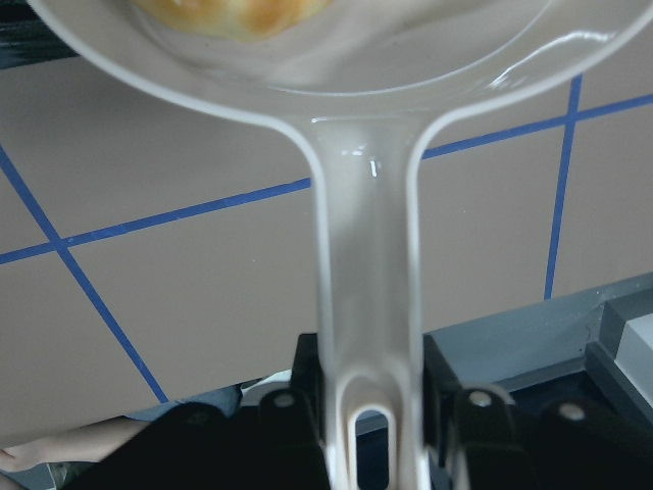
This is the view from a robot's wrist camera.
What distance separates pixel (571,286) from pixel (412,453)? Measure in centimeters.

Roughly 52.6cm.

Between pixel (165,44) and pixel (412,453), what's closest to the camera?

Pixel (412,453).

How much distance separates the camera from pixel (594,35)? Measure in centimeters.

Roughly 14.9cm.

How far into the scene is pixel (571,286), counting from the camera? Measure in centimeters.

Roughly 58.4cm.

Next: pixel (133,23) or pixel (30,178), which is closer to the camera?

Pixel (133,23).

Next, the distance between pixel (133,23) and pixel (594,35). Measure in centimeters.

Roughly 15.2cm.

Depth reading at pixel (626,258)? Measure in centimeters.

Roughly 57.5cm.

